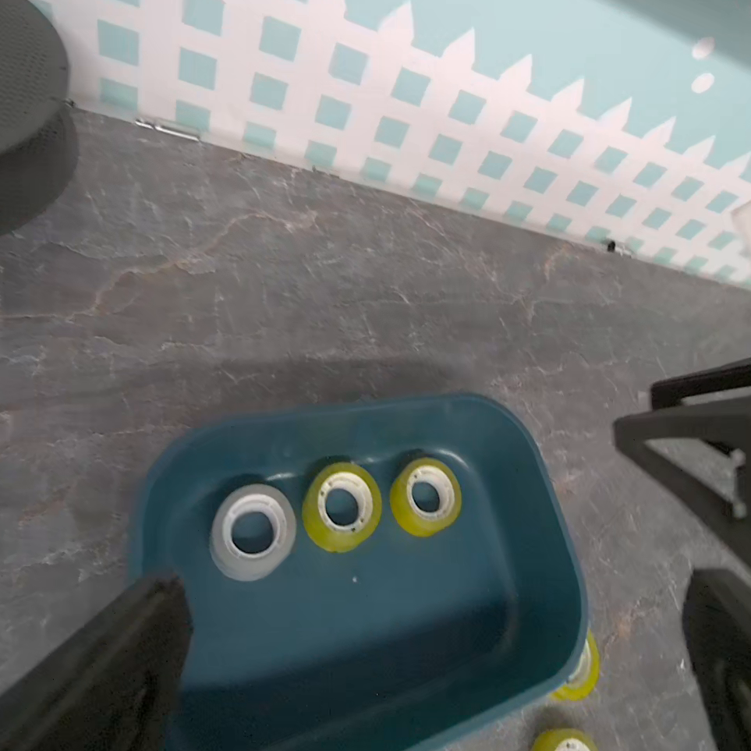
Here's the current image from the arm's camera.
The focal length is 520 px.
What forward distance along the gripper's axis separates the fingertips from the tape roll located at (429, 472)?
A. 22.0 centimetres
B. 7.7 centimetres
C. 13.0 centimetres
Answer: A.
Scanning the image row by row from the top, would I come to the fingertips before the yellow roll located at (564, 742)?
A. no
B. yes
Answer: B.
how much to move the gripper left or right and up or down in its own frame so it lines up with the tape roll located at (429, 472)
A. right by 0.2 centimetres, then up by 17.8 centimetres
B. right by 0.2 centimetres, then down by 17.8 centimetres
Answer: B.
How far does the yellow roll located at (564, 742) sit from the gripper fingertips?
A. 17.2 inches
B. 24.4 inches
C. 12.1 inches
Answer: C.
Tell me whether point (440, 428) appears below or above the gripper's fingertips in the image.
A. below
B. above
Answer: B.
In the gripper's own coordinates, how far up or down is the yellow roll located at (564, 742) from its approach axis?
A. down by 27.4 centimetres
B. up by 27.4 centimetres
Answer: A.
